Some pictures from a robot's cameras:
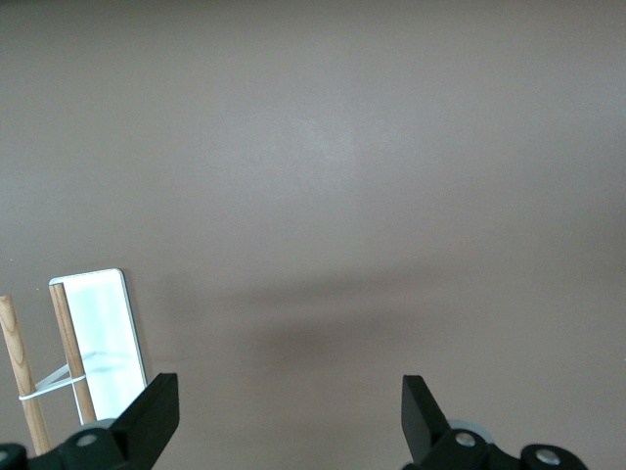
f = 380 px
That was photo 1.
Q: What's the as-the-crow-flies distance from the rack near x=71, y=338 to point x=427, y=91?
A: 0.545 metres
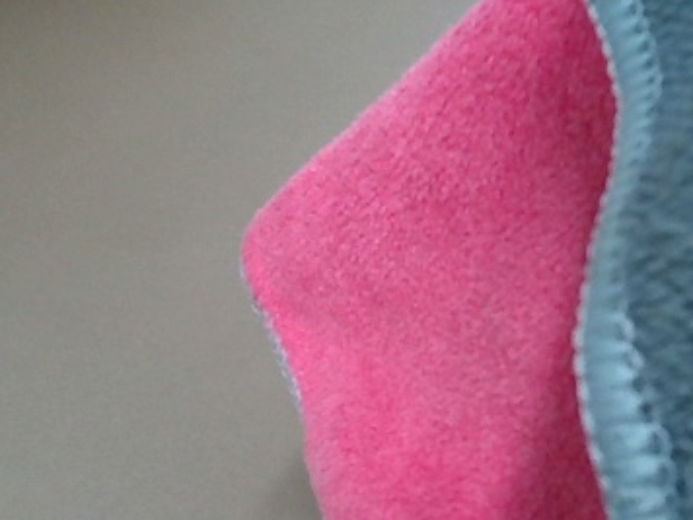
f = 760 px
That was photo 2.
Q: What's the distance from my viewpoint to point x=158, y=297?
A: 0.370 metres
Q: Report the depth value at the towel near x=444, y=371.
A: 0.138 metres
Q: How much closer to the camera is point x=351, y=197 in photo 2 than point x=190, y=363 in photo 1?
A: 0.405 metres
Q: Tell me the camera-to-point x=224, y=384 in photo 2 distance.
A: 0.352 metres
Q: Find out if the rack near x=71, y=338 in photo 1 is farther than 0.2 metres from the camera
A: yes
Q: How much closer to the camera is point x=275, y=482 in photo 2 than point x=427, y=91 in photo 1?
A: 0.178 metres
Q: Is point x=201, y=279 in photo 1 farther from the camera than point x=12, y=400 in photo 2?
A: yes
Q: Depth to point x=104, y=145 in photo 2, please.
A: 0.416 metres
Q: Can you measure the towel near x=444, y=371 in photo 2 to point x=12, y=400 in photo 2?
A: 0.246 metres
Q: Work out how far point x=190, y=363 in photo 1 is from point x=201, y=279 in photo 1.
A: 0.129 metres
